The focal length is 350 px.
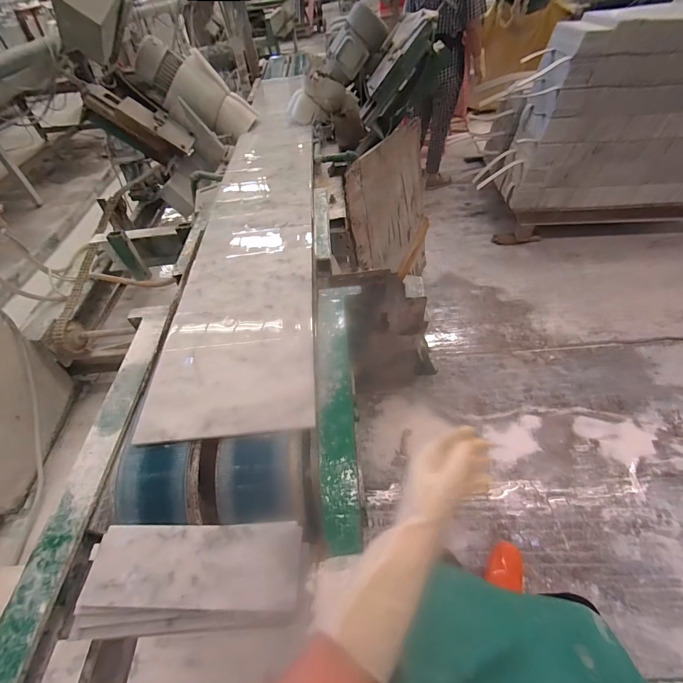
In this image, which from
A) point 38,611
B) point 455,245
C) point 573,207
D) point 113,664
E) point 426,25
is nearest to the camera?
point 38,611

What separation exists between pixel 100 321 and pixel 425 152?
210.3cm

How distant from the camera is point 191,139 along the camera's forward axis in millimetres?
1290

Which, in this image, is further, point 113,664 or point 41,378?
point 41,378

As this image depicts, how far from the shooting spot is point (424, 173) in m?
2.341

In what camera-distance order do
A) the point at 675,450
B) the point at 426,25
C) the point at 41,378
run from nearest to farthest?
the point at 426,25 < the point at 675,450 < the point at 41,378

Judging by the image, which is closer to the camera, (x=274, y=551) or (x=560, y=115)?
(x=274, y=551)

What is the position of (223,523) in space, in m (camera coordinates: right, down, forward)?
(-0.183, 0.283, 0.539)

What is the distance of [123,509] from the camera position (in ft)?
1.773

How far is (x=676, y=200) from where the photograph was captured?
1629mm

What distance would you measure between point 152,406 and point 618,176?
205.0cm

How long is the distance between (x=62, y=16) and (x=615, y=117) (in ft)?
6.405

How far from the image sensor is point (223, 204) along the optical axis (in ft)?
3.439

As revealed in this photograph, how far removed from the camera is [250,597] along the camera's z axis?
470 mm

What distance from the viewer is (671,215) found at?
1.693 meters

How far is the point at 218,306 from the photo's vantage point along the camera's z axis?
0.761 meters

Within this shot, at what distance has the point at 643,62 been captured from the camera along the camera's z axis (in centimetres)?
126.0

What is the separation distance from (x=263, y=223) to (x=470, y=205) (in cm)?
169.0

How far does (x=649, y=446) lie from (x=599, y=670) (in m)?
1.018

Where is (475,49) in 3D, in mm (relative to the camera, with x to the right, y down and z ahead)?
(680, -1485, 1764)

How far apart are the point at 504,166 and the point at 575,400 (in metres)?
1.227

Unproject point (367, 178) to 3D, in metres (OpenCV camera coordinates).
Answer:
(0.094, -0.583, 1.244)

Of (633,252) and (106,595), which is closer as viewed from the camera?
(106,595)
